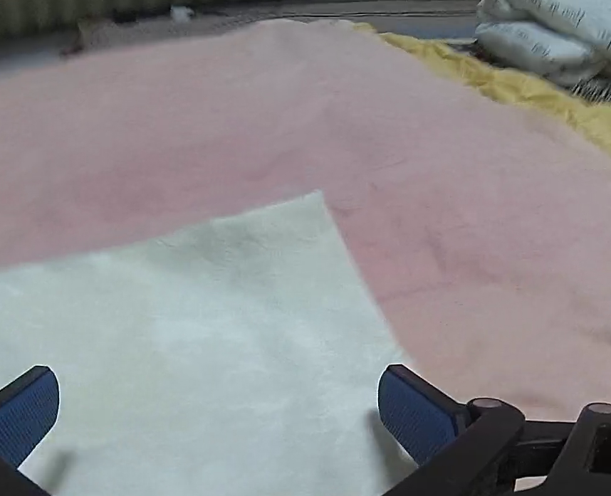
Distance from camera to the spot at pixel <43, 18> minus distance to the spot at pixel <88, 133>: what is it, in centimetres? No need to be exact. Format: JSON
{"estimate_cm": 83}
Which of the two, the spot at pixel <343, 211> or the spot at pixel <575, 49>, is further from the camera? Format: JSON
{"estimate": "spot at pixel <575, 49>"}
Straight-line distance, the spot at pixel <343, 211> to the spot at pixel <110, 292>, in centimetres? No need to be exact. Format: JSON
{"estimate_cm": 15}
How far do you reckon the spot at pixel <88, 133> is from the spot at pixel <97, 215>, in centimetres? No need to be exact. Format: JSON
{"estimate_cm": 17}
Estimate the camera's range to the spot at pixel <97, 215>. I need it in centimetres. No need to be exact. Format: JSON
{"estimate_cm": 34}
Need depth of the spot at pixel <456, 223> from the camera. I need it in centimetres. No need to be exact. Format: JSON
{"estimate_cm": 30}
